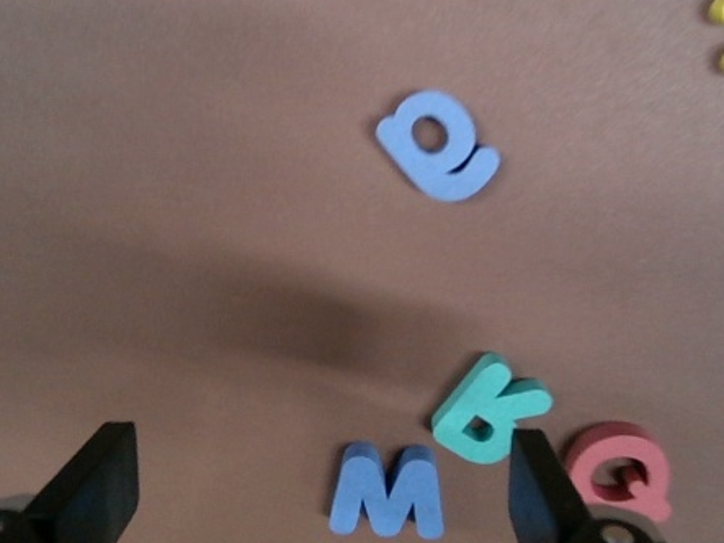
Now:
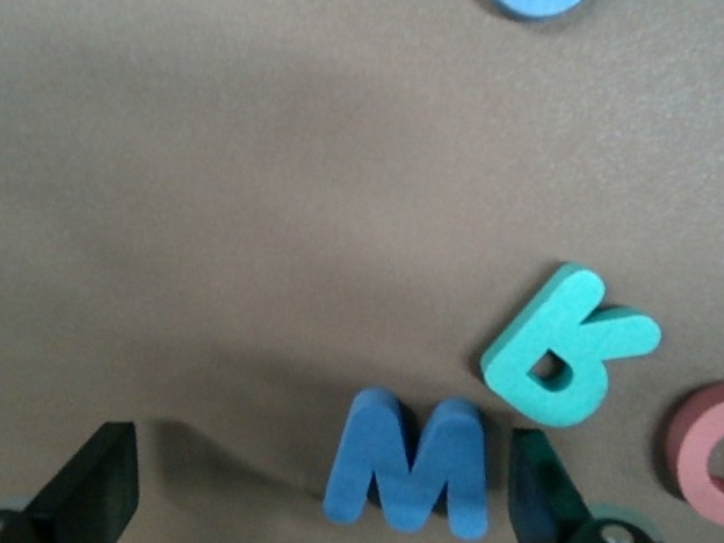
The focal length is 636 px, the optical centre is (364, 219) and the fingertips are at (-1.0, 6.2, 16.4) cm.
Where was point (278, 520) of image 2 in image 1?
[297, 532]
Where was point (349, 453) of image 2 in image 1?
[345, 487]
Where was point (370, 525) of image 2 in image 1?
[362, 533]
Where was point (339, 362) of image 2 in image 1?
[332, 424]
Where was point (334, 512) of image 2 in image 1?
[337, 526]
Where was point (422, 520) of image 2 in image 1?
[398, 528]
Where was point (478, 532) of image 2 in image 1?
[437, 533]
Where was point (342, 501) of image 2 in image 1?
[342, 519]
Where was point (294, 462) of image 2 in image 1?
[305, 491]
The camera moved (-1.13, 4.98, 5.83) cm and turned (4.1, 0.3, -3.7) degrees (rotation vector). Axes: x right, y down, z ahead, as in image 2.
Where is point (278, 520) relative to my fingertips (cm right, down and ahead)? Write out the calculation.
In image 1: (297, 532)
Lens distortion: small
With the camera's turn undone = (297, 532) rotated by (-4.1, -0.3, 3.7) degrees = (269, 586)
Shift in y = 586 - 520 = 66 px
Pixels from centre = 586 - 219 = 367 px
Depth = (focal length × move down - pixels from centre × move ahead) / shift = (636 × 4.98 - 367 × 5.83) / 66 = (3167.28 - 2139.61) / 66 = 1027.67 / 66 = 15.6 cm
Right of the camera = (x - centre x) × depth / focal length = (278 - 364) × 15.6 / 636 = -2.1 cm
Down from the camera = (y - centre y) × depth / focal length = (520 - 219) × 15.6 / 636 = 7.4 cm
Offset = (right, down, depth) - fingertips = (-2.1, 7.4, 15.6) - (-1.0, 6.2, 16.4) = (-1.1, 1.2, -0.8) cm
Would closing now pinch that exact spot? maybe
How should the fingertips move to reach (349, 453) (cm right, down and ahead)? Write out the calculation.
In image 1: (345, 487)
Lens distortion: small
With the camera's turn undone = (345, 487) rotated by (-4.1, -0.3, 3.7) degrees = (322, 540)
Shift in y = 540 - 453 = 87 px
Pixels from centre = 540 - 219 = 321 px
Depth = (focal length × move down - pixels from centre × move ahead) / shift = (636 × 4.98 - 321 × 5.83) / 87 = (3167.28 - 1871.43) / 87 = 1295.85 / 87 = 14.9 cm
Right of the camera = (x - centre x) × depth / focal length = (349 - 364) × 14.9 / 636 = -0.4 cm
Down from the camera = (y - centre y) × depth / focal length = (453 - 219) × 14.9 / 636 = 5.5 cm
Offset = (right, down, depth) - fingertips = (-0.4, 5.5, 14.9) - (-1.0, 6.2, 16.4) = (0.6, -0.7, -1.5) cm
Would closing now pinch that exact spot? yes
